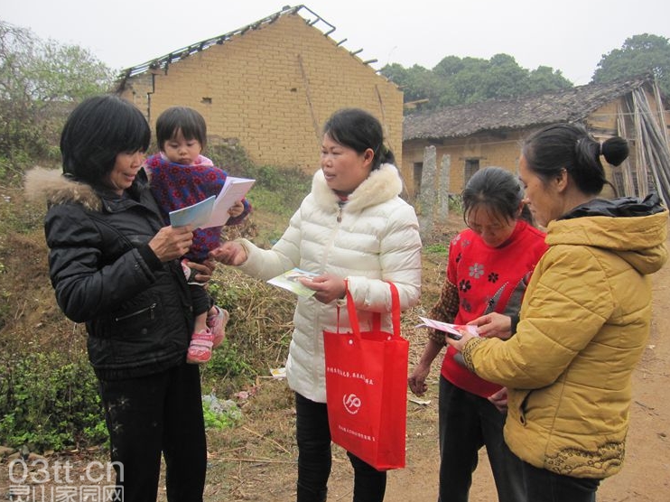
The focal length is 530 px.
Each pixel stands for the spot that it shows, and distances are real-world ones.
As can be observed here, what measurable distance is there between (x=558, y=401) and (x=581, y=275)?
1.23 feet

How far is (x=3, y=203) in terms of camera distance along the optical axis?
709 cm

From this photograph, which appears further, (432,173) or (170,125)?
(432,173)

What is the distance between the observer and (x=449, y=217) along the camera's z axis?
15042mm

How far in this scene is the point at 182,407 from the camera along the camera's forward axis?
6.90ft

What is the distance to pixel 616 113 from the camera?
1850 cm

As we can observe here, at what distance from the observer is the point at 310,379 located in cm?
224

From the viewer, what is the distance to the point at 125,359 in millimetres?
1822

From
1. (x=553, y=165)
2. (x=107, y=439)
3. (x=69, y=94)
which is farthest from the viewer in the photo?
(x=69, y=94)

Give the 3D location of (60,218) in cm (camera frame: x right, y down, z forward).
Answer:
(-88, -11, 172)

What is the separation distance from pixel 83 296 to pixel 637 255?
1.62 m

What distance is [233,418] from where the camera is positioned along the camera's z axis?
407 cm

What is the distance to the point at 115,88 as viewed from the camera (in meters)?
12.4

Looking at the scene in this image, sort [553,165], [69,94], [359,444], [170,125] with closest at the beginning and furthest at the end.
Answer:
[553,165] → [359,444] → [170,125] → [69,94]

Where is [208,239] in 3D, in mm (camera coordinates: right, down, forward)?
(-553, -49, 2335)

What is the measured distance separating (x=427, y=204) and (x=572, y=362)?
8.87 meters

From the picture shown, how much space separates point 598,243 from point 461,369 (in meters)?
0.85

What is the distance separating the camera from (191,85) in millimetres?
12129

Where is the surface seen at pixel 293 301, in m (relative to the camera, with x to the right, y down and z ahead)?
(-0.44, 0.54, 5.70)

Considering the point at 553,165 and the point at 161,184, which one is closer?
the point at 553,165

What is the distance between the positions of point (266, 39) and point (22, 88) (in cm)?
576

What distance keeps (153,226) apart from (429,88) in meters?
39.0

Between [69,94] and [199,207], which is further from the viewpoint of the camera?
[69,94]
